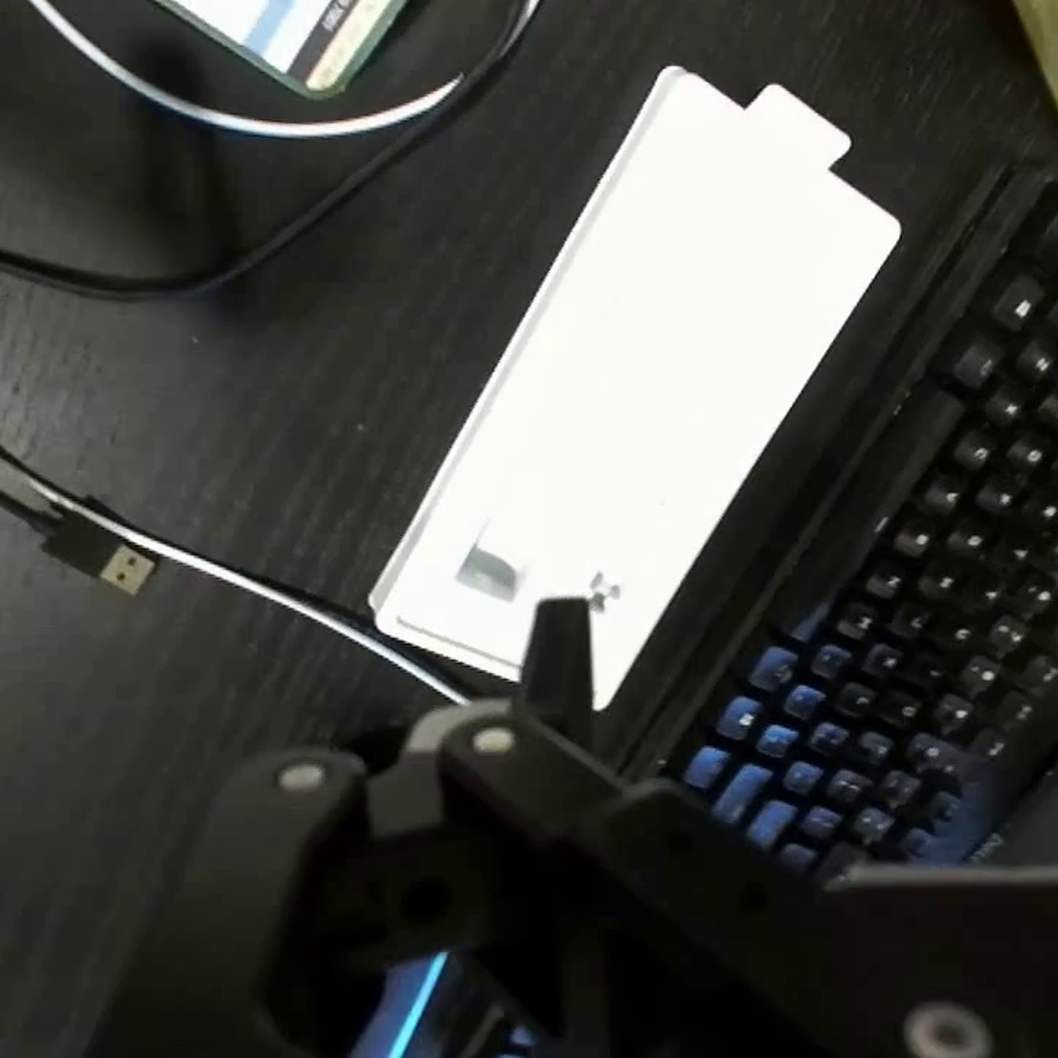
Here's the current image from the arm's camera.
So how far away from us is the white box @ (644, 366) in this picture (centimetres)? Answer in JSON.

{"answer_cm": 37}

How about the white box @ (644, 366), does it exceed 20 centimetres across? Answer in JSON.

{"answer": false}

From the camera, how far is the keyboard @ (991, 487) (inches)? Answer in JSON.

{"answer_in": 15}

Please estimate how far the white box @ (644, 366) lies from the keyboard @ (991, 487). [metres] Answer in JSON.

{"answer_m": 0.13}

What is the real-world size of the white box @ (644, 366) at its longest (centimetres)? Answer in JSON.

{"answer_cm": 23}

